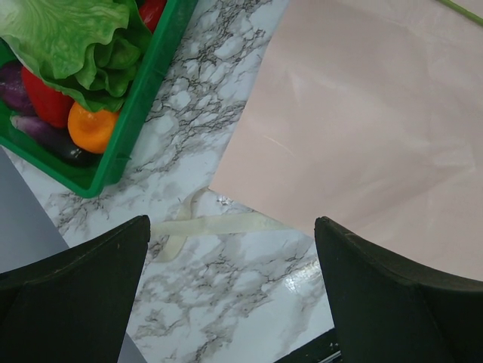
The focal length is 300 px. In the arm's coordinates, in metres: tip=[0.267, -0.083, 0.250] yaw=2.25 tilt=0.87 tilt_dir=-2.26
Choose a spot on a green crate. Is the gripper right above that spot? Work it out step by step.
Green crate: pixel (86, 181)
Spot straight below the gripper: (283, 194)
Gap right in the image ≈ -0.264 m
Gap up in the image ≈ 0.017 m
Image right, in the arm's axes = (cos(yaw), sin(yaw)) = (cos(2.25), sin(2.25)) = (-0.628, 0.778)
Image up, in the arm's axes = (-sin(yaw), cos(yaw)) = (-0.778, -0.628)
Move = gap right × image right + gap up × image up = -0.264 × (-0.628, 0.778) + 0.017 × (-0.778, -0.628) = (0.153, -0.216) m
Goal = tip + move = (0.267, -0.083) + (0.153, -0.216) = (0.420, -0.299) m
Distance to move = √(0.153² + (-0.216)²) = 0.265 m
Lined up (within 0.02 m)? 0.265 ≥ 0.02, so no
